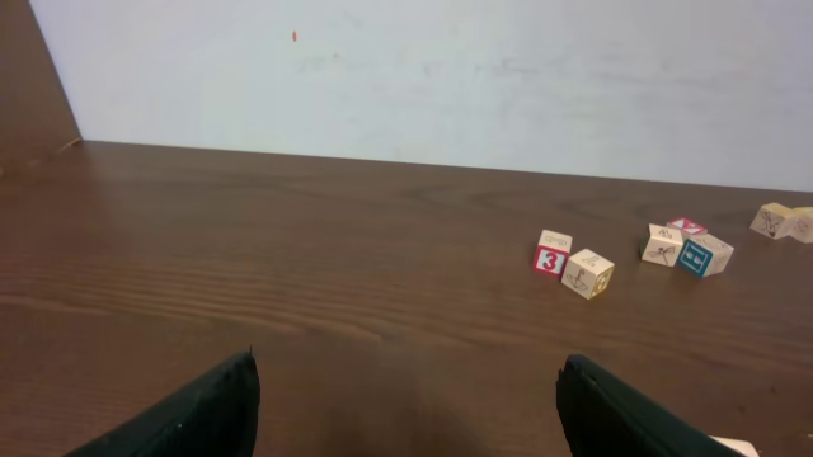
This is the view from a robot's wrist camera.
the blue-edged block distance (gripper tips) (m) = 0.41
